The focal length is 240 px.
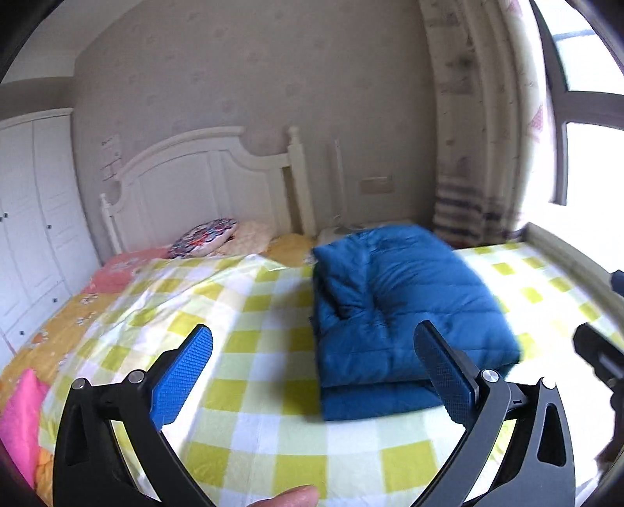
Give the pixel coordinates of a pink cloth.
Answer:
(20, 422)

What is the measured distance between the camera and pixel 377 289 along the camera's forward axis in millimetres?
306

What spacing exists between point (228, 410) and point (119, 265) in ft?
4.703

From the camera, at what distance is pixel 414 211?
1256 mm

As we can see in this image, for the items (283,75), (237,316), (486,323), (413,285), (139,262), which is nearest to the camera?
(486,323)

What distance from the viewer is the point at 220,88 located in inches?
40.54

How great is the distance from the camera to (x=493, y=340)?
0.205 metres

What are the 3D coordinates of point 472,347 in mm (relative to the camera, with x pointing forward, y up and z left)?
(207, -102, -175)

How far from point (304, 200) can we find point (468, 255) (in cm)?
87.1

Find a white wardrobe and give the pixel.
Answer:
[35,219]

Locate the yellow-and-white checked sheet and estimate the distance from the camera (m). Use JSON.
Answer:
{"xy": [273, 437], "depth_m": 0.225}

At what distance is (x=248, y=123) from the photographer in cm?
111.4

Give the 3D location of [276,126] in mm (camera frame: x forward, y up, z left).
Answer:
(1117, 656, 181)

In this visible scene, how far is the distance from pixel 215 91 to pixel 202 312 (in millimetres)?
1221

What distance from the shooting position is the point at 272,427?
0.782 feet

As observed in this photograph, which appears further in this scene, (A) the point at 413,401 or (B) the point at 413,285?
(B) the point at 413,285

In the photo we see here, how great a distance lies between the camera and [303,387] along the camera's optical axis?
0.964 feet

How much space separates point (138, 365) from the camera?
0.938 feet

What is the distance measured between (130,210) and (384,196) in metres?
1.639

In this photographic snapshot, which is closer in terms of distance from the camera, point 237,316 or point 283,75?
point 237,316
